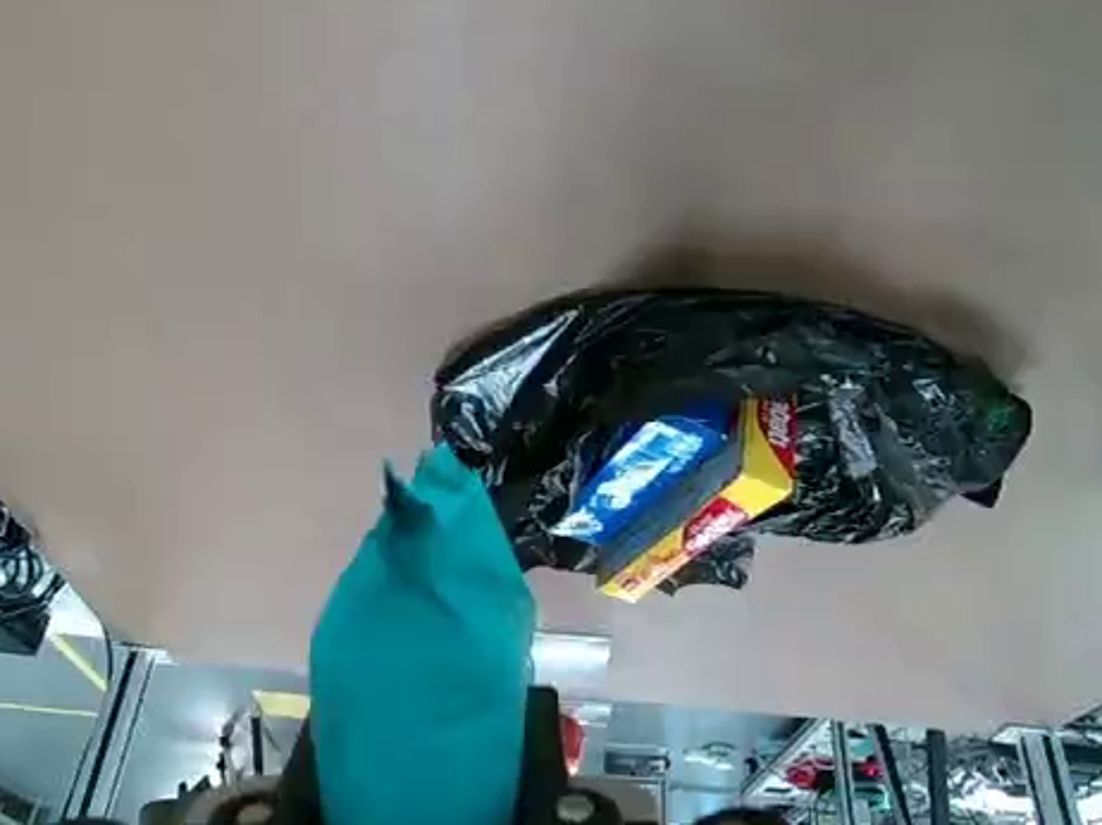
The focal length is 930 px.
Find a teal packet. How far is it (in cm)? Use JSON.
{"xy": [421, 661], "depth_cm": 12.1}
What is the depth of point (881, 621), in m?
0.924
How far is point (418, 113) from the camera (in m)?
0.481
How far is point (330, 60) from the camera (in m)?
0.461
